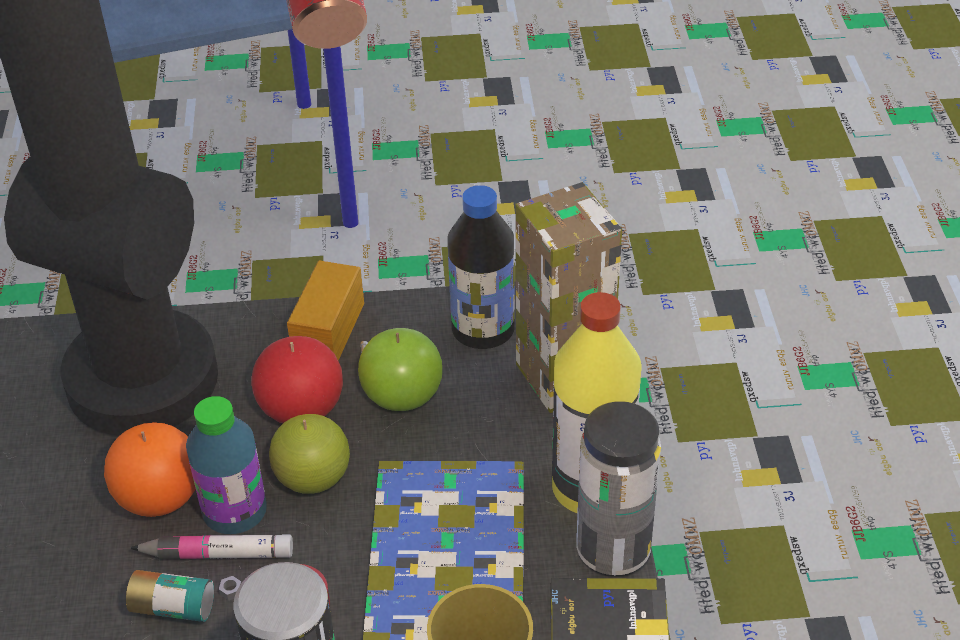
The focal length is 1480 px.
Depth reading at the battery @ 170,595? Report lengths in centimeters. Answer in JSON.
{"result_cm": 115}
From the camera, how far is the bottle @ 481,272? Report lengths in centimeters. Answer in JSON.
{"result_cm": 131}
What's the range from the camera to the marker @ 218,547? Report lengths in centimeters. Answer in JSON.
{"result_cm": 120}
